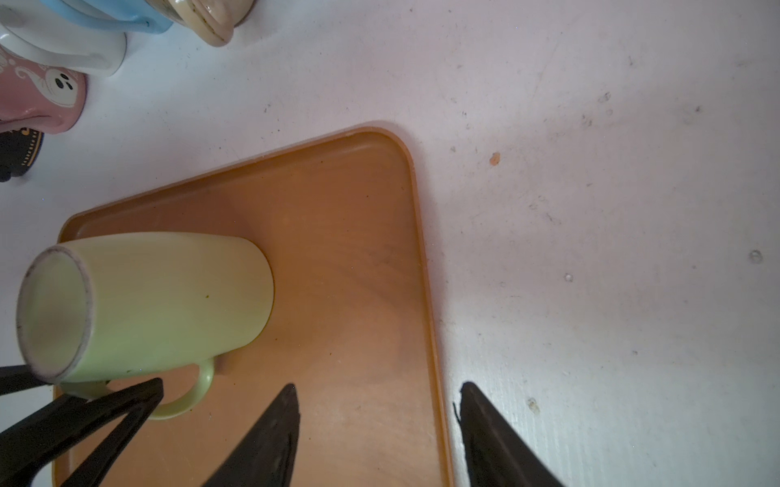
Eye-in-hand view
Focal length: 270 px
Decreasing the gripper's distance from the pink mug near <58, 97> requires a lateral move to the left.
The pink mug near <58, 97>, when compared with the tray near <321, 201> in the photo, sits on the left.
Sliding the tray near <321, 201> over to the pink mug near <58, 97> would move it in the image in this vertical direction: up.
